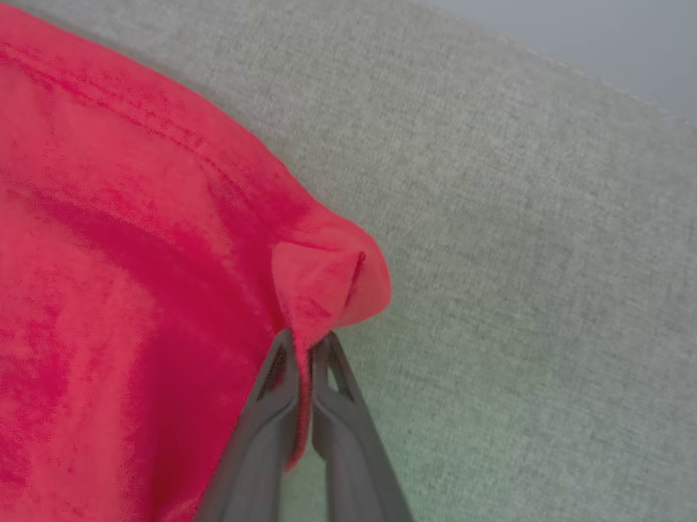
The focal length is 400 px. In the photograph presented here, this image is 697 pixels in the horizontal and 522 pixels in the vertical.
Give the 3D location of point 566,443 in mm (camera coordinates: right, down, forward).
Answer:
(77, 65, 150)

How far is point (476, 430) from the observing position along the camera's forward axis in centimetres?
14.6

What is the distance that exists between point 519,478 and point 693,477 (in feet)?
0.209

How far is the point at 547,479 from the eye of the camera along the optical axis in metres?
0.148

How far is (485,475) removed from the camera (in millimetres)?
145

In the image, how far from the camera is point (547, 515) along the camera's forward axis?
0.480ft

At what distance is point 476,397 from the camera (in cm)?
14.4

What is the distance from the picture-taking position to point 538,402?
0.149 meters

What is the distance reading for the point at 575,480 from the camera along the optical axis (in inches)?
5.84

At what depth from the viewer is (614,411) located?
15.0cm

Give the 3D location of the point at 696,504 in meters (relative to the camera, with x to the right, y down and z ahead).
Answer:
(0.126, 0.088, 0.153)

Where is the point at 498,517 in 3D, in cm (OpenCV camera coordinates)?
(5.2, 8.9, 14.3)

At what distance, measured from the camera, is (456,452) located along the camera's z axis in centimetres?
14.4
